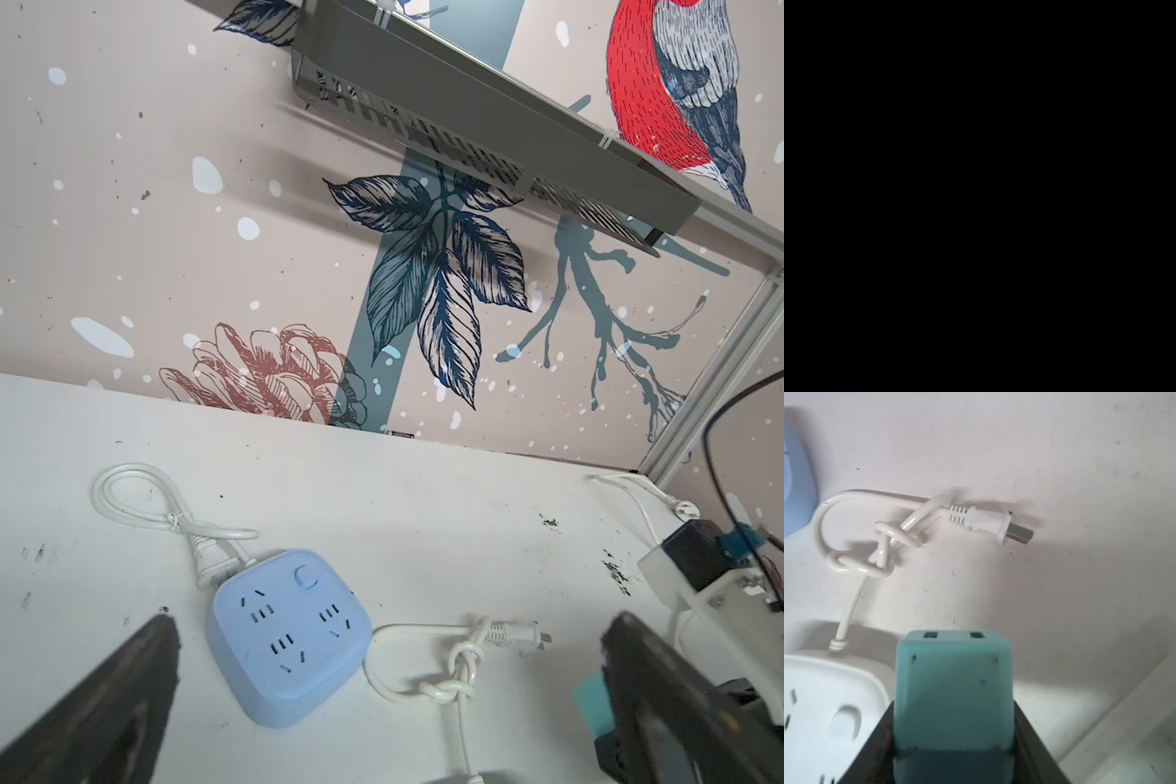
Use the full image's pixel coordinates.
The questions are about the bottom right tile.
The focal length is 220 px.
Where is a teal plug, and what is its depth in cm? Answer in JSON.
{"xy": [953, 690], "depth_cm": 7.2}
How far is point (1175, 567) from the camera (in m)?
0.15
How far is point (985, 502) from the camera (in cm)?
17.2
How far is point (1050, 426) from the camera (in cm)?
17.8
